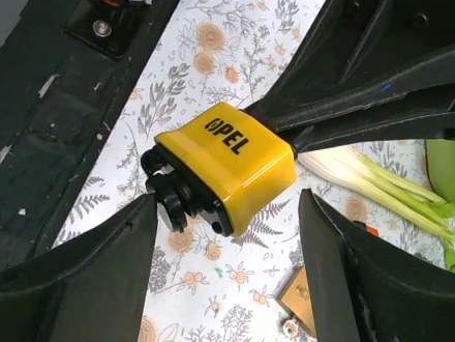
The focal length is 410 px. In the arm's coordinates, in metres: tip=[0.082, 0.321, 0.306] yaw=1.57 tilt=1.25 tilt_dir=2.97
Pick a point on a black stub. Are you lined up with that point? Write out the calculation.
Black stub: at (173, 195)
Spot straight below the gripper: (228, 201)
Offset right in the image ≈ -0.020 m
Offset up in the image ≈ 0.002 m
Image right, in the arm's axes = (cos(yaw), sin(yaw)) = (cos(1.57), sin(1.57)) = (0.001, 1.000)
Image up, in the arm's axes = (-sin(yaw), cos(yaw)) = (-1.000, 0.001)
Move = offset right · image right + offset up · image up = -0.020 · (0.001, 1.000) + 0.002 · (-1.000, 0.001) = (-0.002, -0.020) m
Target = tip + move = (0.082, 0.321) + (-0.002, -0.020) = (0.080, 0.301) m
Distance to move = √((-0.002)² + (-0.020)²) = 0.02010 m
Lined up (within 0.02 m)? 0.02010 ≥ 0.02, so no
